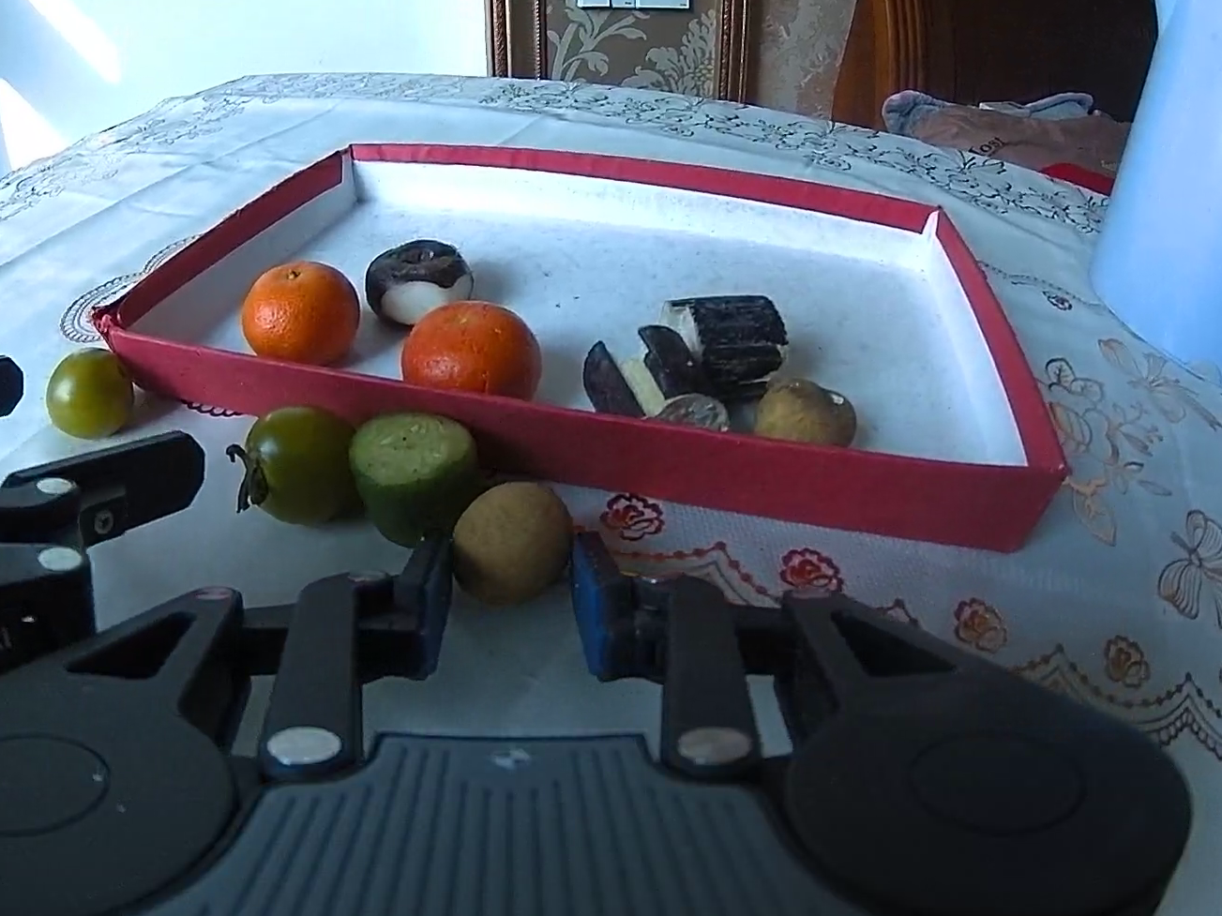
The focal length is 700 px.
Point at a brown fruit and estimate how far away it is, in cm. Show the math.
Location: (510, 554)
Edges: (513, 482), (513, 605)
Size in the image = 605 - 482 = 123 px
Actual size ~ 2.6 cm
Distance = focal length * actual size / size in the image = 700 * 2.6 / 123 = 14.8 cm
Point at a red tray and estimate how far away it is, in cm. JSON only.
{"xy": [717, 472], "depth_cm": 17.8}
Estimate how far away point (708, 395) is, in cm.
18.4
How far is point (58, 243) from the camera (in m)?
0.379
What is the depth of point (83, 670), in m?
0.065
